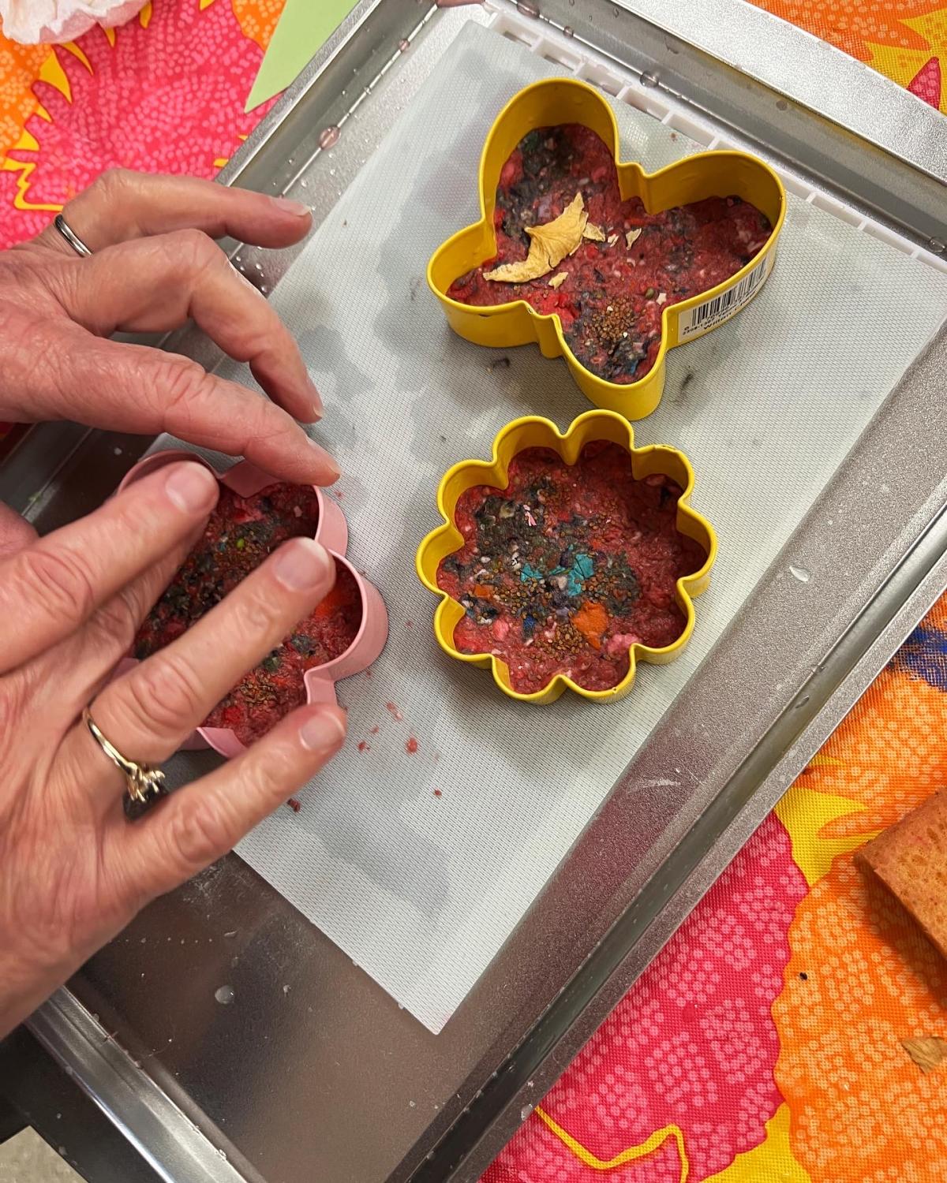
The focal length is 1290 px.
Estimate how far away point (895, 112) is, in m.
0.294
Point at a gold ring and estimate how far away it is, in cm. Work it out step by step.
Position in the image: (129, 768)
Edges: (82, 712), (156, 796)
Span in the image = √((156 - 82)² + (796 - 712)²) = 112 px
Actual span ≈ 2.2 cm
Distance = focal length × actual span / span in the image = 1290 × 2.2 / 112 = 25.3 cm
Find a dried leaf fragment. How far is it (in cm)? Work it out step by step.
Position in the image: (546, 246)
Edges: (501, 281), (585, 210)
Span in the image = √((585 - 501)² + (281 - 210)²) = 110 px
Actual span ≈ 2.5 cm
Distance = focal length × actual span / span in the image = 1290 × 2.5 / 110 = 29.3 cm
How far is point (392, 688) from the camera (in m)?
0.292
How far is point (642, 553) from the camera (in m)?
0.284
